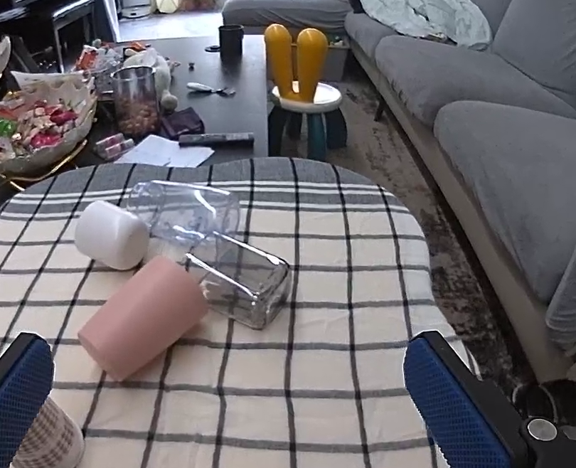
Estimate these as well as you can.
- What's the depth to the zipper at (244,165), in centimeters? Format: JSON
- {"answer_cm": null}
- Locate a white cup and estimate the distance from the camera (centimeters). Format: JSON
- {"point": [112, 235], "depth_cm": 43.0}
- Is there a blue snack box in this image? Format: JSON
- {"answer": false}
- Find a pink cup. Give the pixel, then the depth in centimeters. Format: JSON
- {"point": [144, 316], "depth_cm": 34.7}
